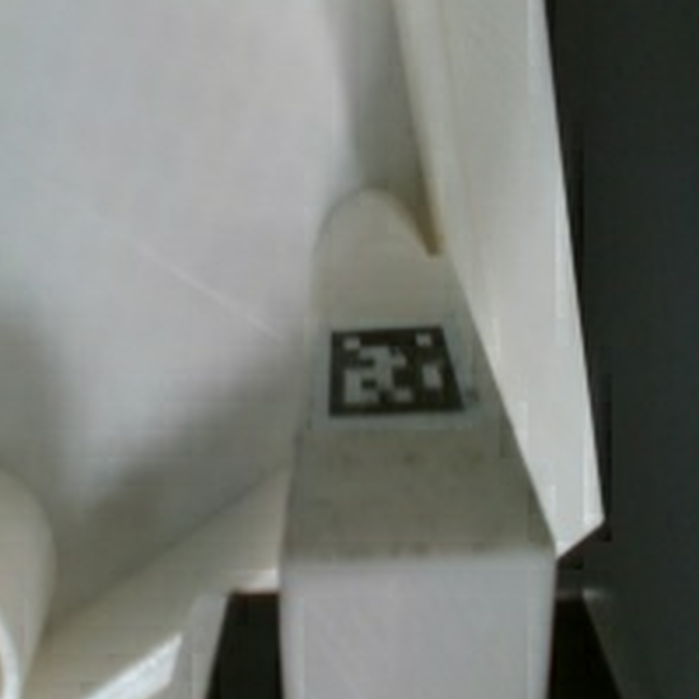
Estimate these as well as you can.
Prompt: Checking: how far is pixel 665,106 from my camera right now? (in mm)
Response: 152

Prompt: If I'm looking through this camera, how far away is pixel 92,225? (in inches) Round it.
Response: 6

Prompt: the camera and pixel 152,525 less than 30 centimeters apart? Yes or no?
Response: yes

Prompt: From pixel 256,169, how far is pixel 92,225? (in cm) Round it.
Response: 4

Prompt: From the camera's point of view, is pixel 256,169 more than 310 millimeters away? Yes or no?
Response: no

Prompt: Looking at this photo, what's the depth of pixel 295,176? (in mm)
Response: 147

